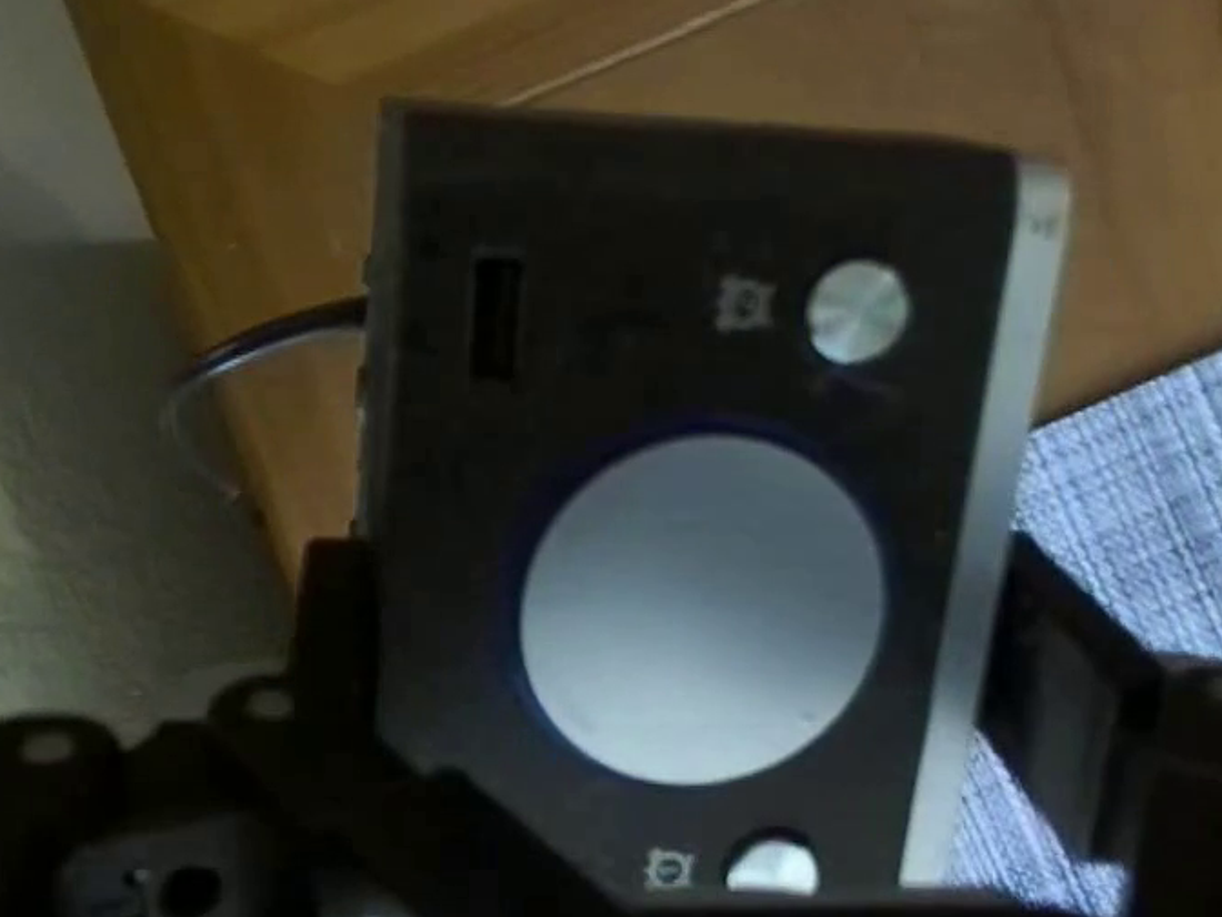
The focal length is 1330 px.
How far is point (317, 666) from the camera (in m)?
0.13
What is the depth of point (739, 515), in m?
0.14
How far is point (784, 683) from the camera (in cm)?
14.8
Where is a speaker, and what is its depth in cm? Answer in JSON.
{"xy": [713, 312], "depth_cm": 13.8}
